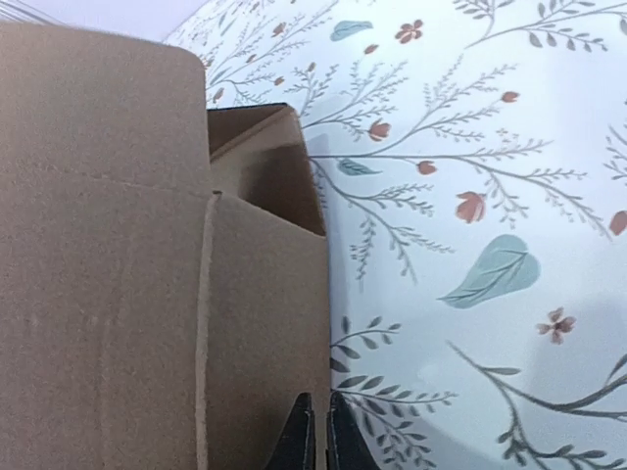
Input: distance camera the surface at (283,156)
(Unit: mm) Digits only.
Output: 151
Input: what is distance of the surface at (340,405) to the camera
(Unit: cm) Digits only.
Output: 8.6
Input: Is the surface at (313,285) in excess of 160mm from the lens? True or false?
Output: false
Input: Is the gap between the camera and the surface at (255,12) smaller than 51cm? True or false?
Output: true
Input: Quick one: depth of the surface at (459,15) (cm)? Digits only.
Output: 12.7
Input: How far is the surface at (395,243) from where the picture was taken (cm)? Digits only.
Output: 12.3
